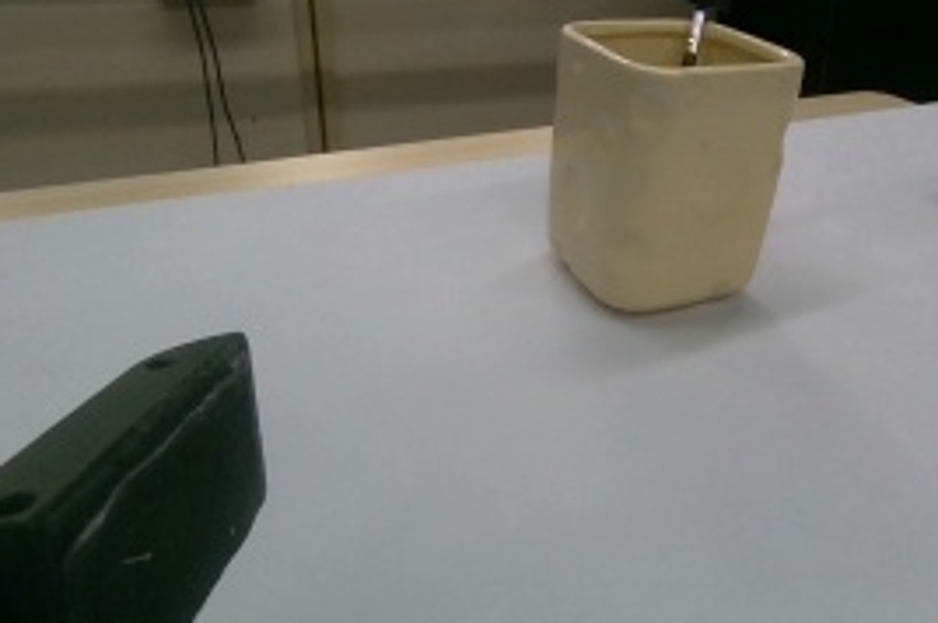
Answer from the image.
### Suppose you trimmed away the right half of the picture. Would most of the cup remain?
No

### Would the cup survive a crop that discards the left half of the image?
Yes

